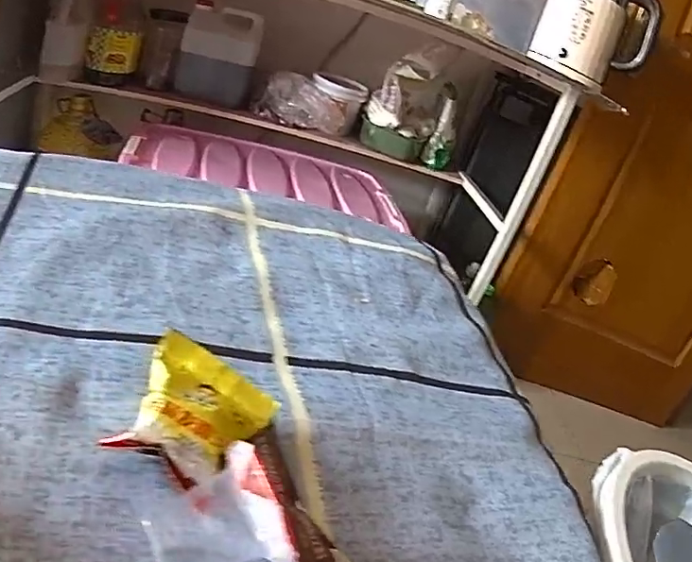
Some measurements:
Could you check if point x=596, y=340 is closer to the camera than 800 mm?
nope
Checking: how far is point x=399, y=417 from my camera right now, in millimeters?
Its depth is about 288 mm.
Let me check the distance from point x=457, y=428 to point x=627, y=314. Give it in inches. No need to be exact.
I get 51 in.
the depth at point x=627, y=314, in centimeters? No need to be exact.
About 139 cm.
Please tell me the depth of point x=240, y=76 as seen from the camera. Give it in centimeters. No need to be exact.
I'd estimate 118 cm.
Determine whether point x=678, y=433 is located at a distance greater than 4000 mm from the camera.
nope
